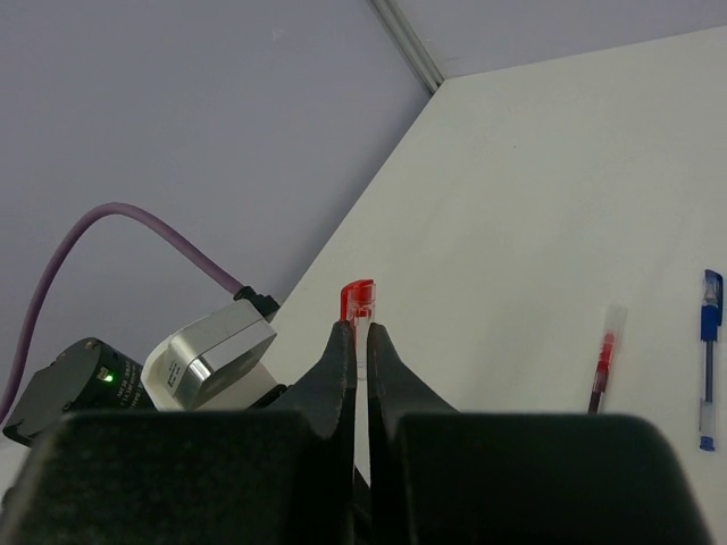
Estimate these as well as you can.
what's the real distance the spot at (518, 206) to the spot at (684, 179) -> 17.2 cm
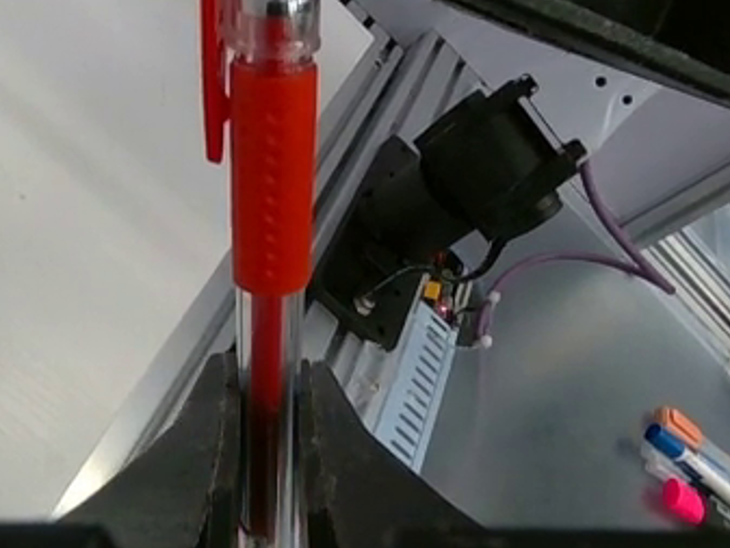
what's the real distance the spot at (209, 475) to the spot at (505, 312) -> 59.5 cm
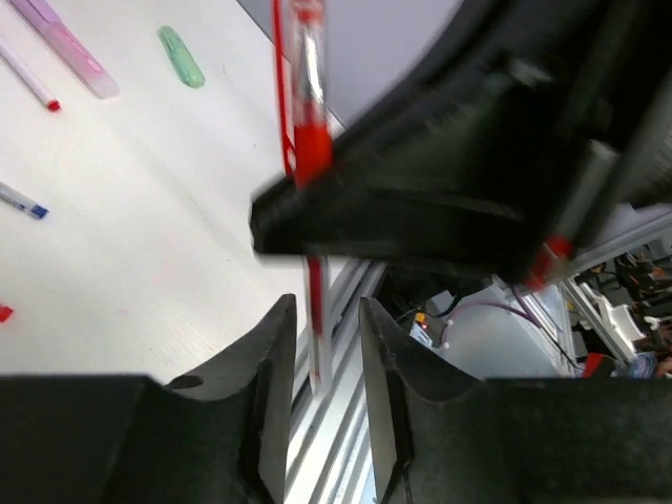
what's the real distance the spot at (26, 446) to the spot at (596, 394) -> 4.6 cm
